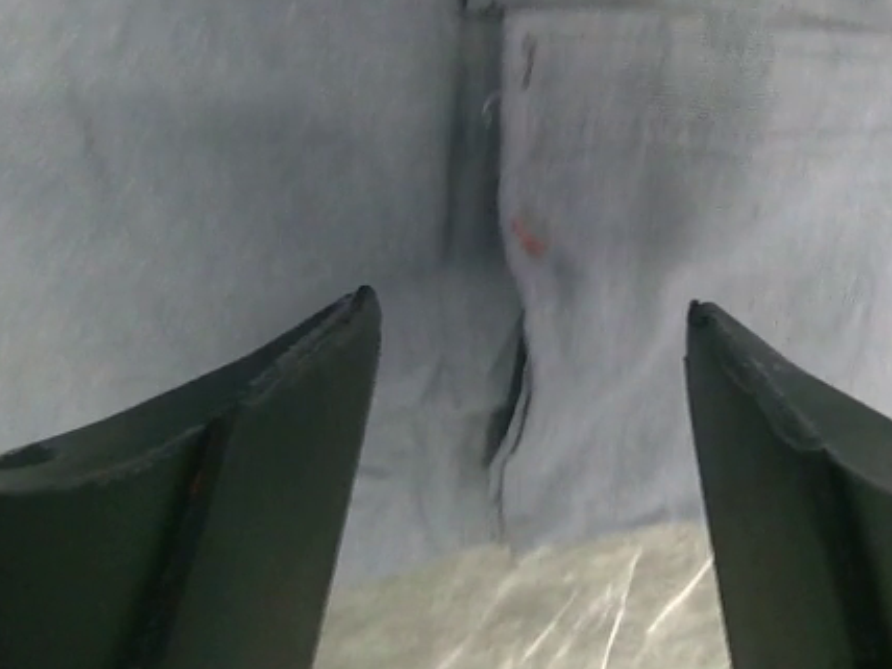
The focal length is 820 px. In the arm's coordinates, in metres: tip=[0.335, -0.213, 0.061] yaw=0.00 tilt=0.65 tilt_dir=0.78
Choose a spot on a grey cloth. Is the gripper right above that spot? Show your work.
Grey cloth: pixel (205, 103)
Where the gripper would land: (460, 239)
Error right in the image ≈ -0.045 m
Error up in the image ≈ 0.035 m
Image right, in the arm's axes = (cos(yaw), sin(yaw)) = (cos(0.00), sin(0.00)) = (1.000, 0.000)
Image up, in the arm's axes = (-sin(yaw), cos(yaw)) = (0.000, 1.000)
Move = error right × image right + error up × image up = -0.045 × (1.000, 0.000) + 0.035 × (0.000, 1.000) = (-0.045, 0.035) m
New position = tip + move = (0.335, -0.213) + (-0.045, 0.035) = (0.290, -0.178) m
Length of the move = √((-0.045)² + 0.035²) = 0.057 m
Lined up (within 0.02 m)? 0.057 ≥ 0.02, so no
